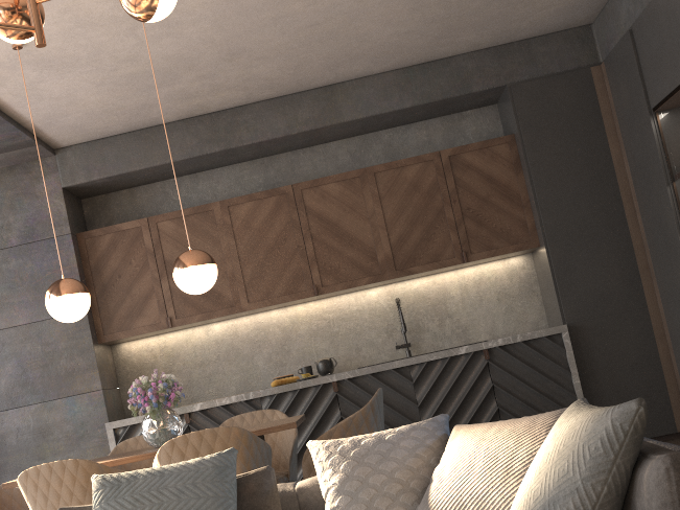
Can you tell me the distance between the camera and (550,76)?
22.7 feet

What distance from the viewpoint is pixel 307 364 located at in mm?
7195

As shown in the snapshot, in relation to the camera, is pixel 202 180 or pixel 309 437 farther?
pixel 202 180

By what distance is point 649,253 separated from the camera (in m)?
6.69

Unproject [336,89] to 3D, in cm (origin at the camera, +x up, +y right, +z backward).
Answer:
(122, -3, -696)

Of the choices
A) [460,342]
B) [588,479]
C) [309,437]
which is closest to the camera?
[588,479]

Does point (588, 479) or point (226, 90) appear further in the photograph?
point (226, 90)

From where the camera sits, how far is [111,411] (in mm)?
6812

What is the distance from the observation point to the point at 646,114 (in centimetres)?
623

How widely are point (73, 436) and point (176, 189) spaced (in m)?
2.10

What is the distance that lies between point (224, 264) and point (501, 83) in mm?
2445

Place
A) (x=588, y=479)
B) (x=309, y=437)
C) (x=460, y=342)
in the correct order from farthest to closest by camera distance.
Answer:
(x=460, y=342) > (x=309, y=437) > (x=588, y=479)

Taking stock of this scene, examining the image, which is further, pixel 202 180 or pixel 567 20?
pixel 202 180

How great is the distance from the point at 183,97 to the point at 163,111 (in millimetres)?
262

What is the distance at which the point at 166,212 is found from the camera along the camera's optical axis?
24.2ft

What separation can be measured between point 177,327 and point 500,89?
3.01 metres

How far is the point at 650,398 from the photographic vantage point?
6.62 m

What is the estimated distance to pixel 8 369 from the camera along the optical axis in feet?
22.1

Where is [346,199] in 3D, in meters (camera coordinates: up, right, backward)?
(0.42, 0.04, -7.00)

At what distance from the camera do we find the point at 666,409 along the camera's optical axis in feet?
21.7

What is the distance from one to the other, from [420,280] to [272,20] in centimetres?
256

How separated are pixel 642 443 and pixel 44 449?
18.4 ft

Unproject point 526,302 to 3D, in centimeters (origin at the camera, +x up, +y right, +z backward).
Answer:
(-37, 144, -723)
